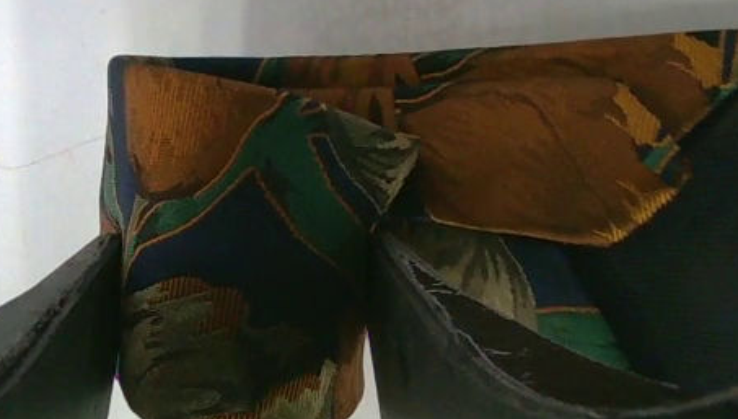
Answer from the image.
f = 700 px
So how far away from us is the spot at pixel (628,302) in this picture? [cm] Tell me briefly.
14.8 centimeters.
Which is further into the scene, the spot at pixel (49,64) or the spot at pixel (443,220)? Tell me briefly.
The spot at pixel (49,64), by depth.
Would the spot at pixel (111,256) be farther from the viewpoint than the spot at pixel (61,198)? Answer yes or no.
No
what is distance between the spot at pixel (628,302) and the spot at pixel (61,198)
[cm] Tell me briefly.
Roughly 22.3 centimeters.
